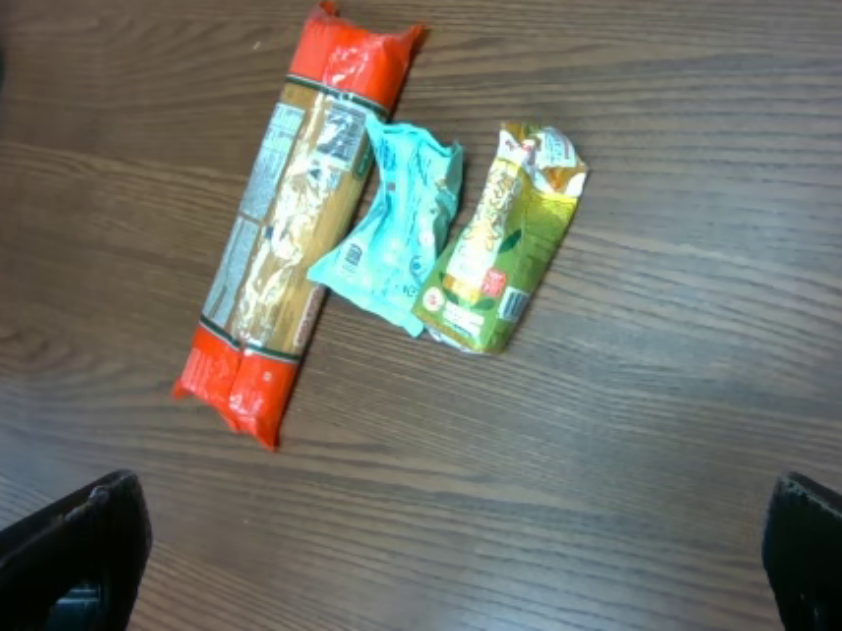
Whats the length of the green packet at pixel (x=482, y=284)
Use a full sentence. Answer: Judging from the image, the green packet at pixel (x=482, y=284) is about 139 millimeters long.
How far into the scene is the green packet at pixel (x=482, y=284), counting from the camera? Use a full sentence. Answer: The green packet at pixel (x=482, y=284) sits 367 millimeters from the camera.
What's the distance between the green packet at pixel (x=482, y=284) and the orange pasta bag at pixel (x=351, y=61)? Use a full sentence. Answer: Taking depth into account, the green packet at pixel (x=482, y=284) and the orange pasta bag at pixel (x=351, y=61) are 181 millimeters apart.
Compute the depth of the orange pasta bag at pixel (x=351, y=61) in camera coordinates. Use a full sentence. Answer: The camera sees the orange pasta bag at pixel (x=351, y=61) at a depth of 428 millimeters.
